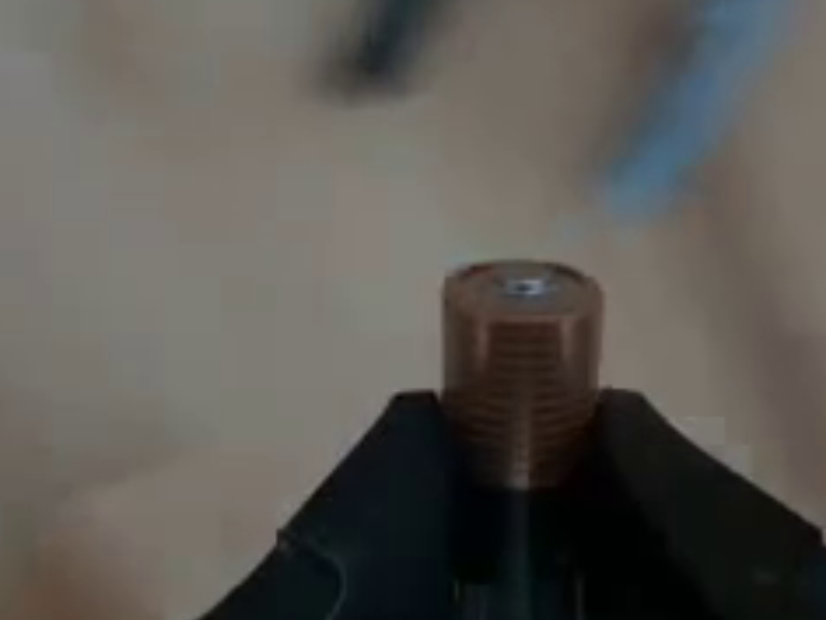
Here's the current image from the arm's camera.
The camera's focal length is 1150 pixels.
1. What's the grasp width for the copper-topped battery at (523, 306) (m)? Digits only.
0.013
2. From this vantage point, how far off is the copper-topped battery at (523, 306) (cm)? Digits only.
9.4
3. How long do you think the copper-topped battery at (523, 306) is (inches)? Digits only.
0.8
